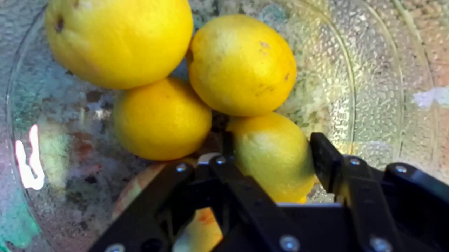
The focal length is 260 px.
Q1. If a crop mistakenly cut the part of the bowl @ (368, 98) out of the photo, which half was kept, left or right?
A1. left

Q2. Suppose a camera move to centre the bowl @ (368, 98) is too small. Which side of centre will the bowl @ (368, 98) still be on, left or right?
A2. right

